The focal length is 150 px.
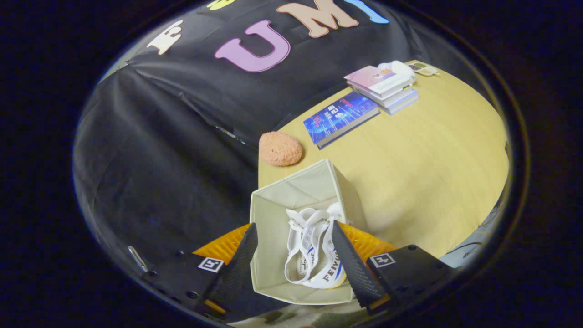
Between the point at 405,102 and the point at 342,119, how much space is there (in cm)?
24.9

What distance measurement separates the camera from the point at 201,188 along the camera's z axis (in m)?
0.519

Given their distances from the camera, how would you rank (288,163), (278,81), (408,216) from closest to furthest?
(408,216), (288,163), (278,81)

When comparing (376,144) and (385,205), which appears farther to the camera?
(376,144)

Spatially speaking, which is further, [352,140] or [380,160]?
[352,140]

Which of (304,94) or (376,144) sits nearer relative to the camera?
(376,144)

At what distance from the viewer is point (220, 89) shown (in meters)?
0.582

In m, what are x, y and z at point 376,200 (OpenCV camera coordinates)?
(0.195, 0.084, 0.311)

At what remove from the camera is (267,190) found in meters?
0.311

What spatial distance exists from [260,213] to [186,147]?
0.528 meters

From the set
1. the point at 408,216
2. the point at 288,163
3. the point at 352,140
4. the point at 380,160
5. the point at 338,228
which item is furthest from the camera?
the point at 288,163

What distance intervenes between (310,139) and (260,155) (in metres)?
0.208

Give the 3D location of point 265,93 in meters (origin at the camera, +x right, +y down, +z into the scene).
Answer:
(-0.152, -0.452, 0.665)

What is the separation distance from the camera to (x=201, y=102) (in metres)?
0.599

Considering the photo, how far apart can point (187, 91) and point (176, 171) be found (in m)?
0.487

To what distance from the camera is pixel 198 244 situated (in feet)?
1.294

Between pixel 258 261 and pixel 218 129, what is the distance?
2.541 ft

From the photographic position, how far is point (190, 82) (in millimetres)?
485

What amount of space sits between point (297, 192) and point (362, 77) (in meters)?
0.538

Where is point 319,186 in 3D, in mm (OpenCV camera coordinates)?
(53, 41, 316)

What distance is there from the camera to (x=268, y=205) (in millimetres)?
339

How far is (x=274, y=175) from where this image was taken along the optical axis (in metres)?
0.586

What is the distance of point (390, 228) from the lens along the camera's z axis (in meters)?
0.258
